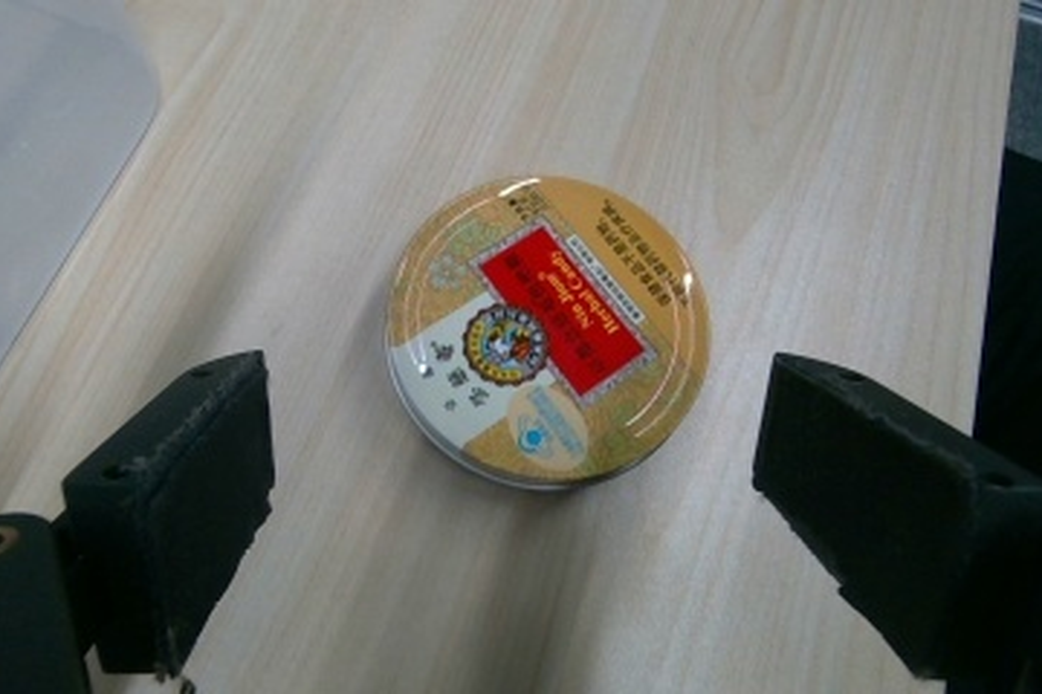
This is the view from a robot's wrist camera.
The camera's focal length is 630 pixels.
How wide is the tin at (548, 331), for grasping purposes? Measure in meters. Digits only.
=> 0.069
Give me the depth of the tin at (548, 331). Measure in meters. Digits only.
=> 0.135
